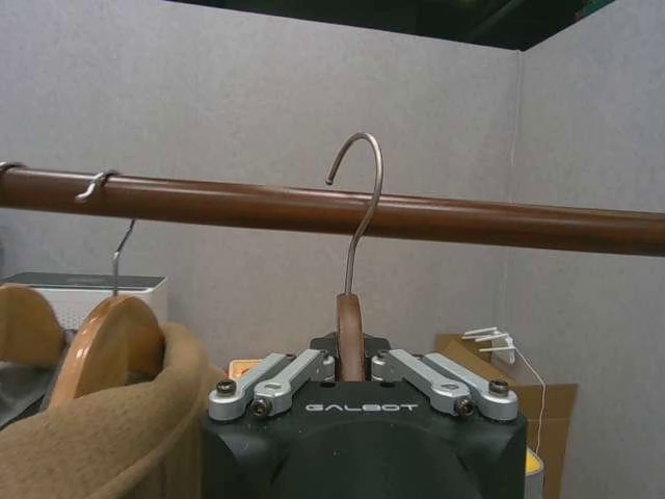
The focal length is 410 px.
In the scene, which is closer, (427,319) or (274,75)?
(274,75)

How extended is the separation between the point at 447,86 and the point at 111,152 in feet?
2.413

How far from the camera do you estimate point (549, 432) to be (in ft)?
2.586

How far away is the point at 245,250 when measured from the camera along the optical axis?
34.96 inches

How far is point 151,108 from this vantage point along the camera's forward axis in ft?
2.689

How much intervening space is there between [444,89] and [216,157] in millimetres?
528

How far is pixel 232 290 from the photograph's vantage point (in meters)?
0.895

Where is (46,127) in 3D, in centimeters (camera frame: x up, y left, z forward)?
(24.6, 55.6, 79.6)

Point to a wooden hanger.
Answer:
[350, 331]

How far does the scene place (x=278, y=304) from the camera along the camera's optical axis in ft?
2.992

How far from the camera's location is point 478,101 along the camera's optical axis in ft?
3.077

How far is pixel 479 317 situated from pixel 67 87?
103.1 cm

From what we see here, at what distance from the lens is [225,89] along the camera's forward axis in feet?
2.752

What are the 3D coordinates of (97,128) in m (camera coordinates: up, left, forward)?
(0.248, 0.463, 0.809)

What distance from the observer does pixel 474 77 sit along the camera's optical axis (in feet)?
3.046

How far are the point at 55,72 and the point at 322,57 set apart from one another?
529 mm

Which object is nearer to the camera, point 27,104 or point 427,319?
point 27,104
